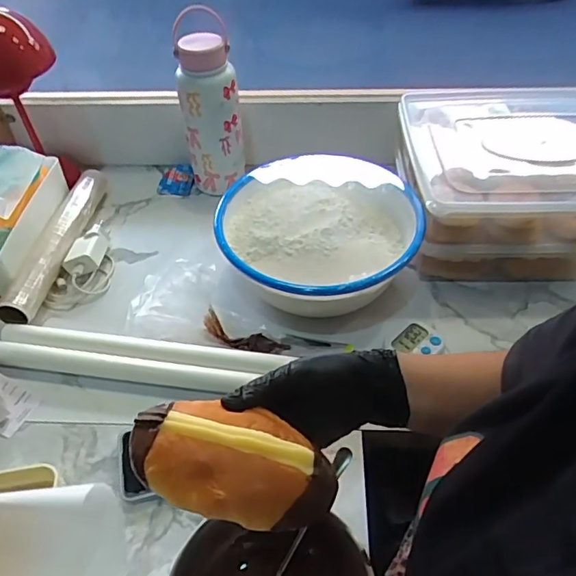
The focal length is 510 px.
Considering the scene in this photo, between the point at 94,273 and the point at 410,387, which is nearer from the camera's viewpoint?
the point at 410,387

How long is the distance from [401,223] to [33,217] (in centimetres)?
51.5

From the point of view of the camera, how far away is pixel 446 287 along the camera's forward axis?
680mm

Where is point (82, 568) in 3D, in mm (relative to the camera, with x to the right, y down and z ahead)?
(-171, 233, 421)

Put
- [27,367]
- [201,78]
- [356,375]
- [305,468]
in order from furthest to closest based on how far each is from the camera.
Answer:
[201,78] → [27,367] → [356,375] → [305,468]

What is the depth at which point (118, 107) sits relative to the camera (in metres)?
0.811

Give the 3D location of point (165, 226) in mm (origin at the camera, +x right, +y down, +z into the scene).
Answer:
(-188, -94, 776)

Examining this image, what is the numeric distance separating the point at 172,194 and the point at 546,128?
597mm

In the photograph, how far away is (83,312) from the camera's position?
65.8 cm

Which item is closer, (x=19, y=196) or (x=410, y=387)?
(x=410, y=387)

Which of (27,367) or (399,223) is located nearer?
(27,367)

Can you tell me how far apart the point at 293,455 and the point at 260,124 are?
62.7cm

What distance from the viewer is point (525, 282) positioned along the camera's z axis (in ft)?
2.204

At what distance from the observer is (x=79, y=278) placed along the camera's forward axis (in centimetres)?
70.1

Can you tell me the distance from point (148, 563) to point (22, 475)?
15.6 centimetres

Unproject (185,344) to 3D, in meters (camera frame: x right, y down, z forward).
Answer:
(-0.121, 0.067, 0.599)

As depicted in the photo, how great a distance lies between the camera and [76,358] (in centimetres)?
59.0

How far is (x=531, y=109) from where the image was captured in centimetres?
75.8

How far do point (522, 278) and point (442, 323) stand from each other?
0.137m

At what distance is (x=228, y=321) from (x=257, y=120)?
0.361 m

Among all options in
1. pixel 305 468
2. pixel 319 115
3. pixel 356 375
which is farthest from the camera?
pixel 319 115

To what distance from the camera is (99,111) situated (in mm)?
819

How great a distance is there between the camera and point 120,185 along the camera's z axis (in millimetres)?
853
